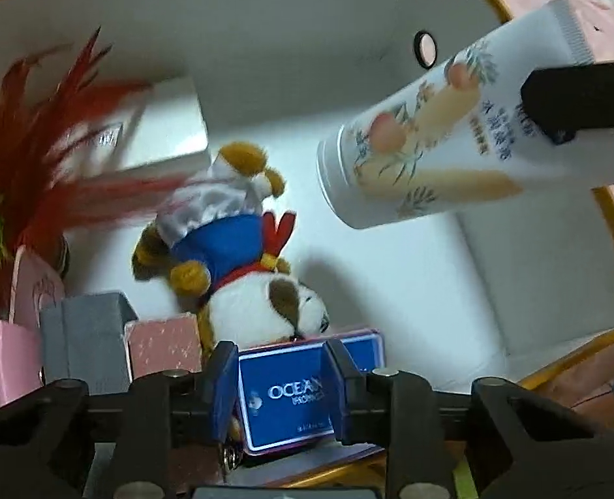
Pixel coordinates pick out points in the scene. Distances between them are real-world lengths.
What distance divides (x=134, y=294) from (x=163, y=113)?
95mm

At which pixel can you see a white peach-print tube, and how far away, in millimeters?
(449, 134), 153 millimeters

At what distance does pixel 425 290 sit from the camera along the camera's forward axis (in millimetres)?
264

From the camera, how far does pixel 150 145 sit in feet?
0.769

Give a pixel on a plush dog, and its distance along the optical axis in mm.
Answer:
[241, 251], 201 mm

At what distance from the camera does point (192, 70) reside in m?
0.262

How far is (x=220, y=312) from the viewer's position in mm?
184

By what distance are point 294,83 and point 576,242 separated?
0.631 ft

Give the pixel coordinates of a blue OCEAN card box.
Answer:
(287,399)

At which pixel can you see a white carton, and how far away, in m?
(169, 127), 0.240 m

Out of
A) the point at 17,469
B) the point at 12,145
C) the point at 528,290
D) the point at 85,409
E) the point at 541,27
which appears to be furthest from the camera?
the point at 528,290

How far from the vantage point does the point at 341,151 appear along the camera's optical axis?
18.6cm

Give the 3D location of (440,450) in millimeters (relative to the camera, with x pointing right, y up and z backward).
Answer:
(22, -33, -74)

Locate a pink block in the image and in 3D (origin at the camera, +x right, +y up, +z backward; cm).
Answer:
(164, 346), at (-4.6, -3.1, -15.0)

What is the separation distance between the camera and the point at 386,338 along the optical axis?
0.250 m

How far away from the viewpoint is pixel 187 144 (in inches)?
9.40

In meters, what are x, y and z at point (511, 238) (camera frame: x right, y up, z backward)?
(0.107, 0.006, -0.240)

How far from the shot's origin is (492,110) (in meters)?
0.141

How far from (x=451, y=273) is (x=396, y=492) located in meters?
0.220

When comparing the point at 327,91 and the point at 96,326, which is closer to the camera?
the point at 96,326

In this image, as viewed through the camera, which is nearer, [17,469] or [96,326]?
[17,469]

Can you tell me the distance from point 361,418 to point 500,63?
11.1cm

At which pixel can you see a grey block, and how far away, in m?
(91, 336), 0.158 m
